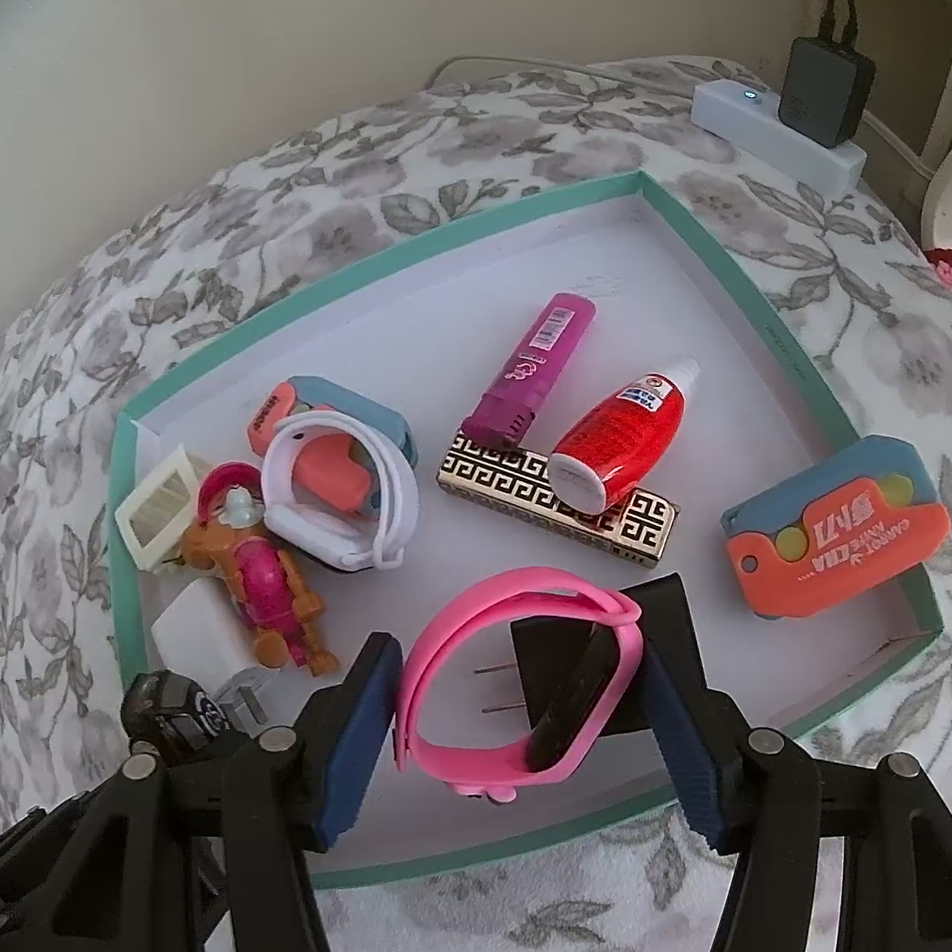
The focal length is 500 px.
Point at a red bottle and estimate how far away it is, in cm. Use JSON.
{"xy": [615, 443], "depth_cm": 14.2}
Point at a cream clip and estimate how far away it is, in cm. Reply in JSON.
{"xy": [161, 512], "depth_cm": 17.6}
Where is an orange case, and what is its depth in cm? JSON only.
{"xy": [838, 540], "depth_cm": 12.2}
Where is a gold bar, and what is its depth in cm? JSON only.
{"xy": [562, 500], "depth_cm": 15.1}
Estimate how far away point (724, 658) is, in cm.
15.0
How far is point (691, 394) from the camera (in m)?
0.17
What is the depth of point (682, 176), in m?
0.23
